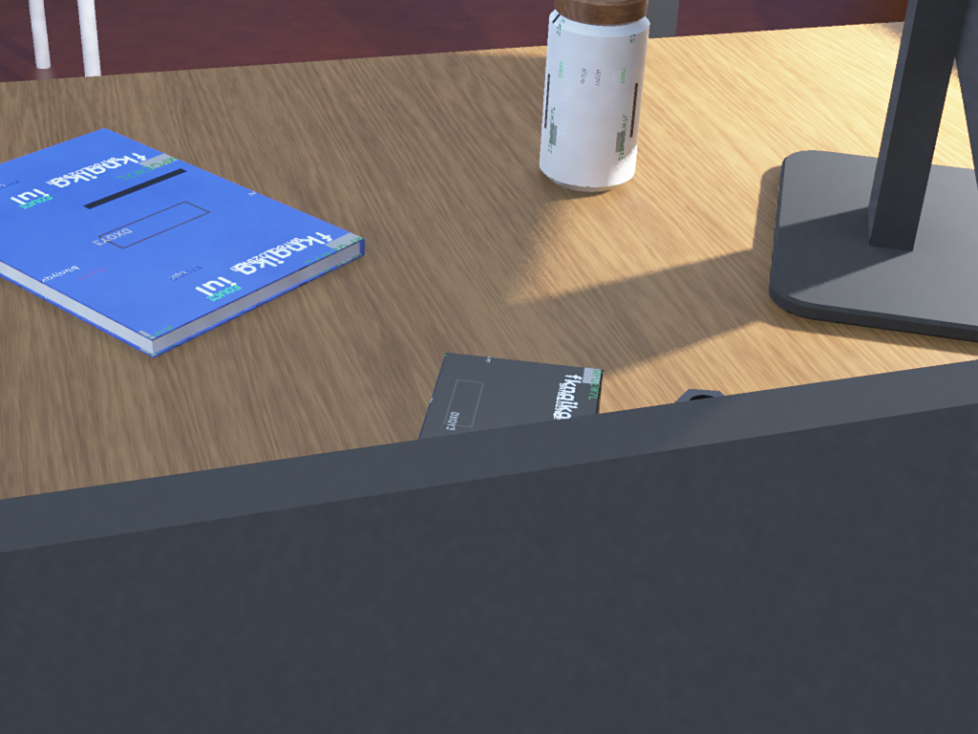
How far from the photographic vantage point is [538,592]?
0.388 meters

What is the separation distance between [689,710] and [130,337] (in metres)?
0.422

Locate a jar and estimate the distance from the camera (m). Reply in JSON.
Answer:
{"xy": [593, 92], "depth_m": 0.902}

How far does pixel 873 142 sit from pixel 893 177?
0.193 m

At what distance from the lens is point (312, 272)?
0.828 meters

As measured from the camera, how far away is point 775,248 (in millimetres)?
867

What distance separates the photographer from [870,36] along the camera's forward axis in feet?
4.017

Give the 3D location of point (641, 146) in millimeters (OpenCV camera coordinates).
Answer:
(103, -148, 1008)

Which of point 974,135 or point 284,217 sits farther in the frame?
point 284,217

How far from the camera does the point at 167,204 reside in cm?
87.6

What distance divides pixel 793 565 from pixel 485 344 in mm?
379

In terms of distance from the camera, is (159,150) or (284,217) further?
(159,150)

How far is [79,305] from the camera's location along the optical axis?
30.62 inches

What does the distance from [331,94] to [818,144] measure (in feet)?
1.121

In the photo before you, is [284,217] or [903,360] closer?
[903,360]

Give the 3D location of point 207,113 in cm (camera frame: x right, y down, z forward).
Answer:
(-19.2, -17.3, 102.4)

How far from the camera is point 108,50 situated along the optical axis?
3149 millimetres

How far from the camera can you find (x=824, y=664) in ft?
1.441
